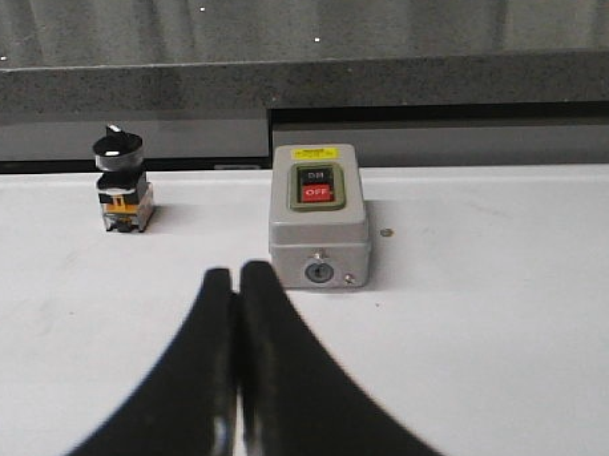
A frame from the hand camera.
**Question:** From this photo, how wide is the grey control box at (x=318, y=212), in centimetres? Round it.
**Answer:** about 6 centimetres

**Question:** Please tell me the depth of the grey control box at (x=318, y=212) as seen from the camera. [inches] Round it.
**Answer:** about 15 inches

